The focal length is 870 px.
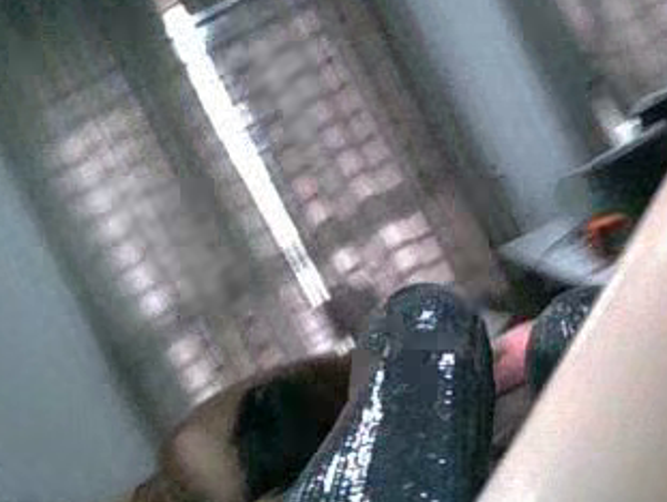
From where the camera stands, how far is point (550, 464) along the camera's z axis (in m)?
0.070

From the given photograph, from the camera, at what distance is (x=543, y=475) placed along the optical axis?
0.070m

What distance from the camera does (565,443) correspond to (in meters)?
0.070

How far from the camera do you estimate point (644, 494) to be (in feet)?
0.205

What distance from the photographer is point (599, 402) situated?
0.068 m

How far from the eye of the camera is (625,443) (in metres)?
0.065

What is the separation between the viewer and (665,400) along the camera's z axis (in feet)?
0.208

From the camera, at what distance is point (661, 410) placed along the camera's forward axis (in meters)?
0.063

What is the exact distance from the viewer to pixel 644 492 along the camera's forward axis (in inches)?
2.46
